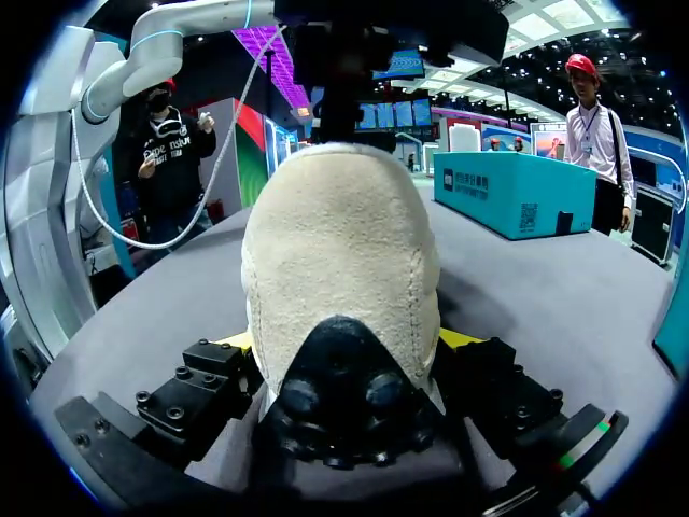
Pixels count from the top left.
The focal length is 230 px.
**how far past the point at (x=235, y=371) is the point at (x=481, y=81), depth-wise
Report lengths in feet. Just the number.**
16

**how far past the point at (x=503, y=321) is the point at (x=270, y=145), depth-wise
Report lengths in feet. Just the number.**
18

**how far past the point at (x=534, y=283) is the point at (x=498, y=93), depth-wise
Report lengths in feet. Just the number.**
16

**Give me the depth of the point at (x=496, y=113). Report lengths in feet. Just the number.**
18

